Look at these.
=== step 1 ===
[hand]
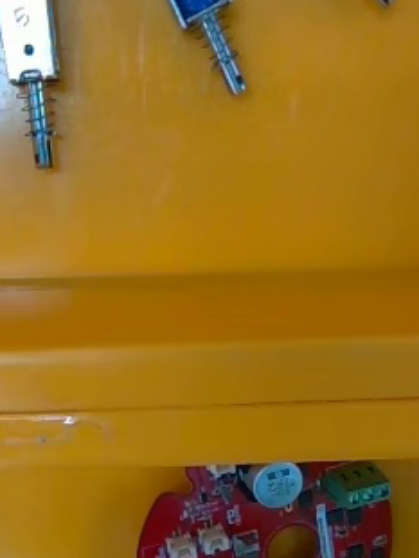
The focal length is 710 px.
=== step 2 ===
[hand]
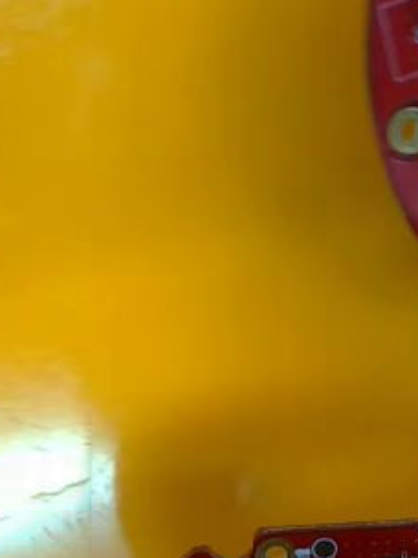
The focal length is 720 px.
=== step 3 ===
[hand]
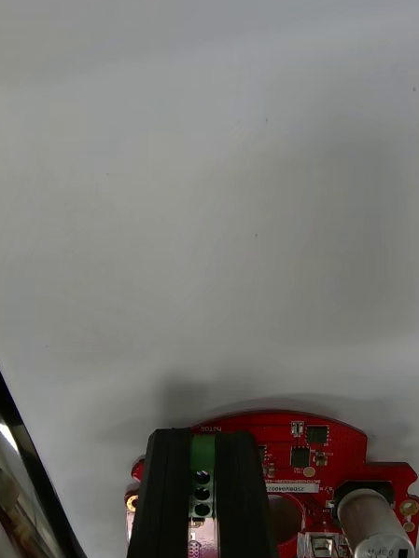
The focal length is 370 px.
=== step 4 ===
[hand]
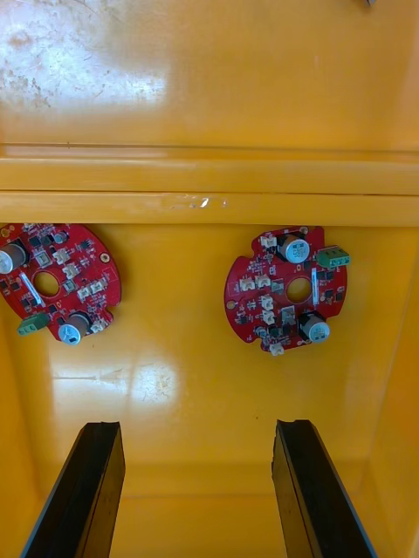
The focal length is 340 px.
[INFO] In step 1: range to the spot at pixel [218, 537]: 0.218m
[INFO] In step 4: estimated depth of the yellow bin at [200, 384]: 0.275m
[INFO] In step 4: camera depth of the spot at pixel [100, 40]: 0.193m
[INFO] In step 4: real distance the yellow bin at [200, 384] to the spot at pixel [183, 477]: 0.104m
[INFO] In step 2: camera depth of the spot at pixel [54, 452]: 0.127m
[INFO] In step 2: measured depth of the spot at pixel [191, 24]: 0.098m
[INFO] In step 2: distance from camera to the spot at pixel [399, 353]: 0.122m
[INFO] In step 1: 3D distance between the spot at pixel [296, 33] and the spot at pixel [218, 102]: 0.029m
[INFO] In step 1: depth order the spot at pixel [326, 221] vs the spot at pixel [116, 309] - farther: the spot at pixel [326, 221]
